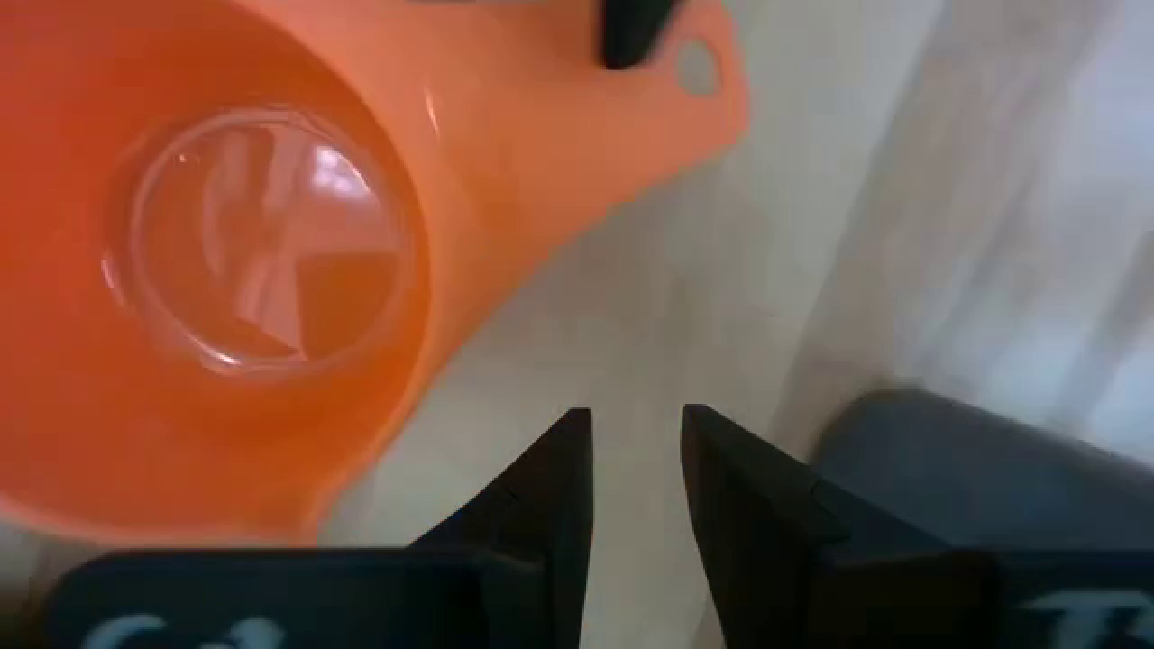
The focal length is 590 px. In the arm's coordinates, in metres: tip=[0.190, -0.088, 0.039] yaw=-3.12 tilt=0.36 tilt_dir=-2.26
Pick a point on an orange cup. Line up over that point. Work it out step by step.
Orange cup: at (253, 253)
Going straight down, the gripper lands at: (560, 374)
Offset right in the image: about -0.085 m
Offset up in the image: about 0.036 m
Image right, in the arm's axes = (cos(yaw), sin(yaw)) = (cos(-3.12), sin(-3.12)) = (-1.000, -0.022)
Image up, in the arm's axes = (-sin(yaw), cos(yaw)) = (0.022, -1.000)
Move = offset right * image right + offset up * image up = -0.085 * (-1.000, -0.022) + 0.036 * (0.022, -1.000) = (0.086, -0.034) m
New position = tip + move = (0.190, -0.088) + (0.086, -0.034) = (0.276, -0.122) m
Length of the move = sqrt(0.086^2 + (-0.034)^2) = 0.092 m
Already lined up (within 0.02 m)? 0.092 >= 0.02, so no
